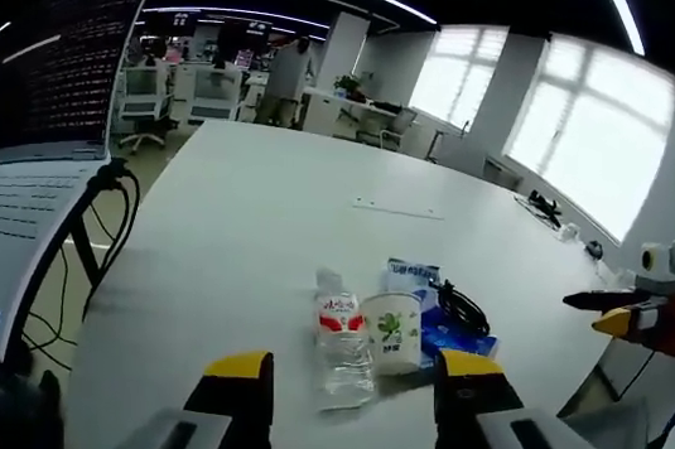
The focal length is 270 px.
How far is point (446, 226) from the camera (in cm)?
69.4
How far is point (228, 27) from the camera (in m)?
2.117
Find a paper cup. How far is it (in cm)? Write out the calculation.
Location: (393, 331)
Edges: (368, 339), (419, 326)
Size in the image = √((419 - 368)² + (339 - 326)²) = 53 px
True size ≈ 5.6 cm
Depth = focal length · true size / size in the image = 270 · 5.6 / 53 = 28.5 cm
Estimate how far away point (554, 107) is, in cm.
204.7
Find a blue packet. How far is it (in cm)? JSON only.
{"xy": [447, 338], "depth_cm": 33.2}
